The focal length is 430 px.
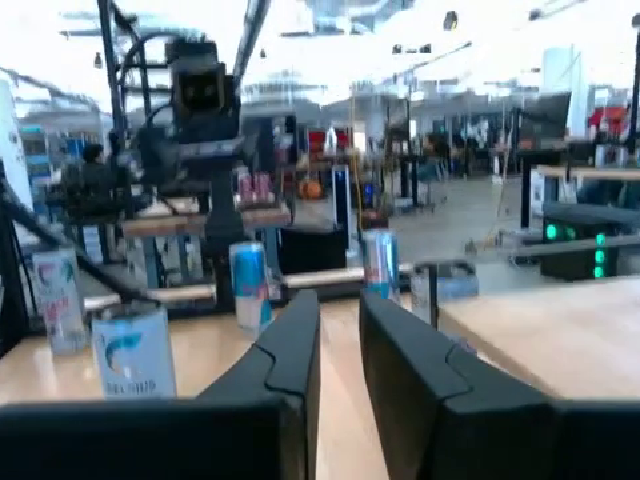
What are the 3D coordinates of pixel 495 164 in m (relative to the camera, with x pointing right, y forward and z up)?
(2.214, 5.633, 0.956)

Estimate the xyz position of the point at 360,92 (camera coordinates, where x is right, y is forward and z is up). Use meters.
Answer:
(0.477, 5.204, 1.755)

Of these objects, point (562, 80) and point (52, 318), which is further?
point (562, 80)

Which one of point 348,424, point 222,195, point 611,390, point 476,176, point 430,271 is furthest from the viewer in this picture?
point 476,176

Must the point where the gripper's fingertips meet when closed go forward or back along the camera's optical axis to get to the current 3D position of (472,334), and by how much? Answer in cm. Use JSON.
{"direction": "forward", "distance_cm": 17.7}

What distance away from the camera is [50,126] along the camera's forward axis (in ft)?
14.054

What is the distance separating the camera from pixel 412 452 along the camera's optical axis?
0.238 feet

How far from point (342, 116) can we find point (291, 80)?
0.727 m

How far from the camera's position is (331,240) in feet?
10.135

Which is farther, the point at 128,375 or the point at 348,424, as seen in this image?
the point at 348,424

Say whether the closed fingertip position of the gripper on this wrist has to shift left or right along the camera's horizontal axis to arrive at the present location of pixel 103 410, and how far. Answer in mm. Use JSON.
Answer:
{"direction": "left", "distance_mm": 23}

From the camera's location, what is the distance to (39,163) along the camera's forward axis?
4316 millimetres

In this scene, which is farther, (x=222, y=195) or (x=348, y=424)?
(x=222, y=195)

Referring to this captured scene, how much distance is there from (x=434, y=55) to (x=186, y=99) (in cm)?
547.7

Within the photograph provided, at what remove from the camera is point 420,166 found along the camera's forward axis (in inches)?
217.26

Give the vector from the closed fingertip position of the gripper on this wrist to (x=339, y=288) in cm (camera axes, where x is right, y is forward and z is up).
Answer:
(3.0, 68.7, -7.0)

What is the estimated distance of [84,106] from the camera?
170.38 inches

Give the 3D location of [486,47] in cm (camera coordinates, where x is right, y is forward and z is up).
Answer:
(200.3, 535.4, 233.4)

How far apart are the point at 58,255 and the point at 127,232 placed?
1454 millimetres

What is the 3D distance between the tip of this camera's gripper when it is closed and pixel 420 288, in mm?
278

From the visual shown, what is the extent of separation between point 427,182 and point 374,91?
1305mm

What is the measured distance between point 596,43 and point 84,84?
5.197m

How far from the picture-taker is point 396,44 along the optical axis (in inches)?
203.99

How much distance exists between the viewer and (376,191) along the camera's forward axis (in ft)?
17.851

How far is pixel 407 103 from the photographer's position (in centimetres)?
534.7

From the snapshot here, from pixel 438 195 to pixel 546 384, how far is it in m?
5.597

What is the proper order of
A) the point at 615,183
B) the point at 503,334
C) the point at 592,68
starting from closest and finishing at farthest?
the point at 503,334 < the point at 615,183 < the point at 592,68
